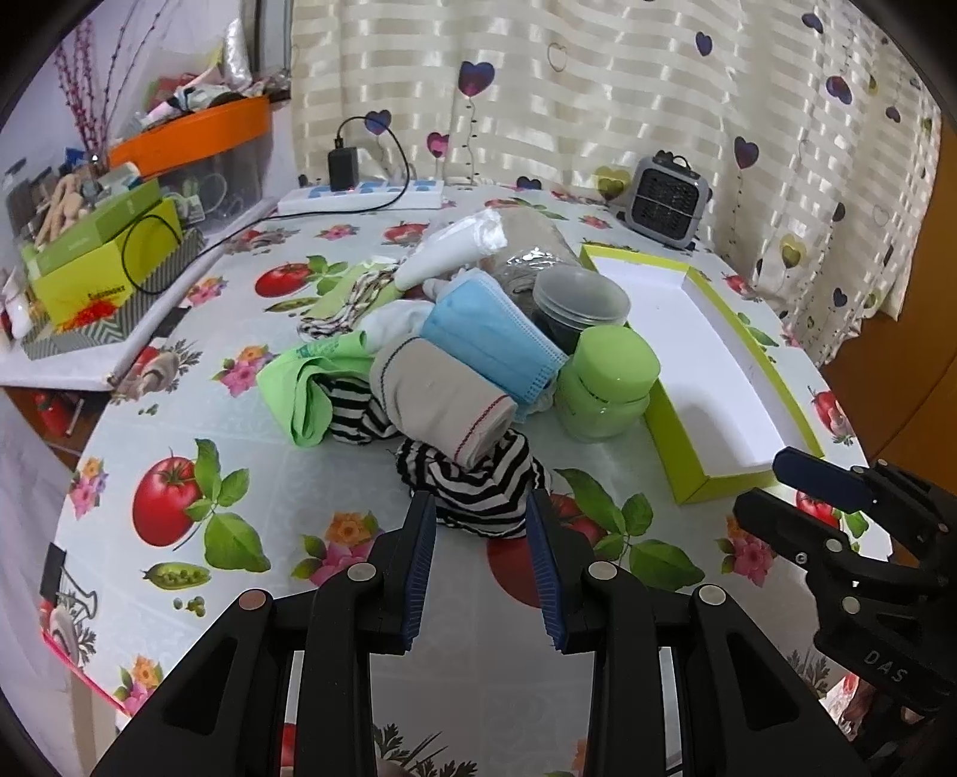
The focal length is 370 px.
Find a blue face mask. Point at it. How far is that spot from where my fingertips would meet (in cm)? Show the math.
Where the fingertips would meet: pixel (477, 501), depth ~ 13.1 cm
Blue face mask: pixel (491, 340), depth ~ 21.5 cm
Forward = object depth - fingertip depth = 21.5 - 13.1 = 8.4 cm
Right of the fingertips ~ 0.8 cm
Down from the fingertips ~ -7.3 cm
Straight-line distance = sqrt(forward**2 + right**2 + down**2) = sqrt(8.4**2 + 0.8**2 + (-7.3)**2) = 11.2 cm
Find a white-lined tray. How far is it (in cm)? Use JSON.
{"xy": [711, 485], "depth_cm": 18.7}
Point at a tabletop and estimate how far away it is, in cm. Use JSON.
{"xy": [311, 471], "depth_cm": 20.2}
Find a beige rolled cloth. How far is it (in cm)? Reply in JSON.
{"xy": [442, 394], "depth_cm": 17.8}
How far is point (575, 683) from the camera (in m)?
0.137
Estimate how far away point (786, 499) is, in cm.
20.8
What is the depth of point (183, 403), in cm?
22.3
